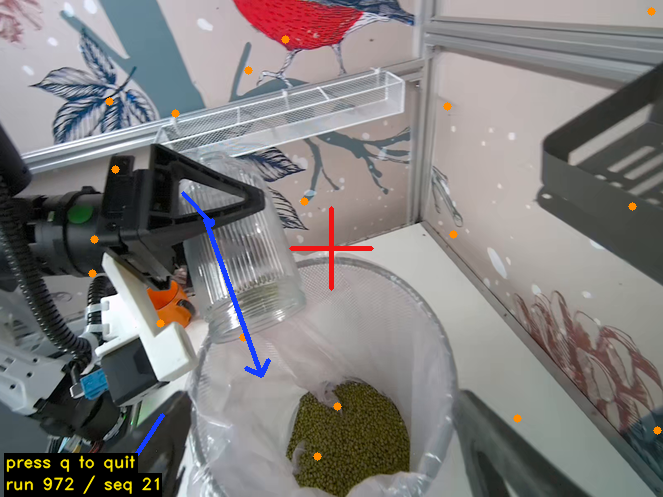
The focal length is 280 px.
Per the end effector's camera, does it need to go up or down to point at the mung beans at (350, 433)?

Down

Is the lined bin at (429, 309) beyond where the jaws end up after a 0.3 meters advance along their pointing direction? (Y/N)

N

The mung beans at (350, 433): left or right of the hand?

Right

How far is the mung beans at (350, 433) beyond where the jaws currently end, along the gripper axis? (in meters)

Roughly 0.190 meters

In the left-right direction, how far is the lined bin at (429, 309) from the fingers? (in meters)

Right 0.102 meters

